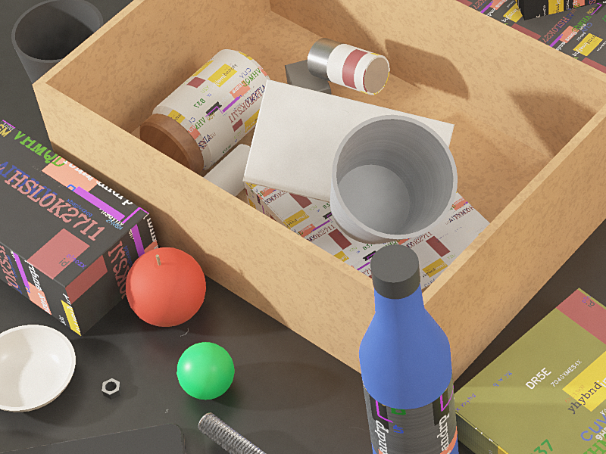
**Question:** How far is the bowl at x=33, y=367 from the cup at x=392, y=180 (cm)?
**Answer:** About 31 cm

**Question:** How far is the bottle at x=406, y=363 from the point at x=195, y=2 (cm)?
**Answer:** About 48 cm

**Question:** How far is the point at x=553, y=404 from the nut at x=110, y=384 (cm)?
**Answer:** About 33 cm

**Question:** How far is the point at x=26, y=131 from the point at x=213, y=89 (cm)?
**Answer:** About 19 cm

